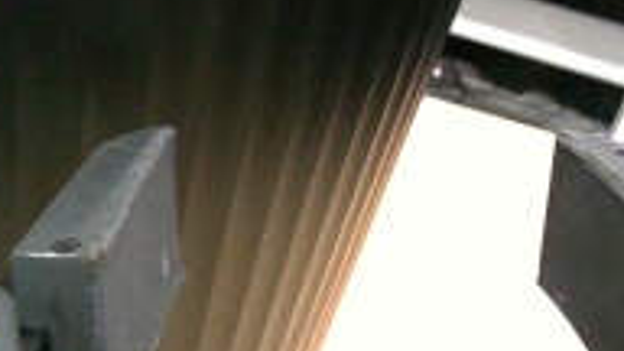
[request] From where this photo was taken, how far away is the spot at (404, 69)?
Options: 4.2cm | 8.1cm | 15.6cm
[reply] 15.6cm
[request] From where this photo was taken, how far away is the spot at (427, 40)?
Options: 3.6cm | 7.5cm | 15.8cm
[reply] 15.8cm
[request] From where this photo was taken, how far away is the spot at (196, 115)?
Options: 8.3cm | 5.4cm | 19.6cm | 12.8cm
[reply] 12.8cm
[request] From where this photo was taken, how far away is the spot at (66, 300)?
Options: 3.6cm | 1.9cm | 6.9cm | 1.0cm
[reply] 6.9cm
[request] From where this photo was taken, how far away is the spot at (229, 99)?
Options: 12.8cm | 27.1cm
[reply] 12.8cm
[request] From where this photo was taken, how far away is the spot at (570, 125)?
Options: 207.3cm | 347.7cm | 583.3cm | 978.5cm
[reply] 207.3cm
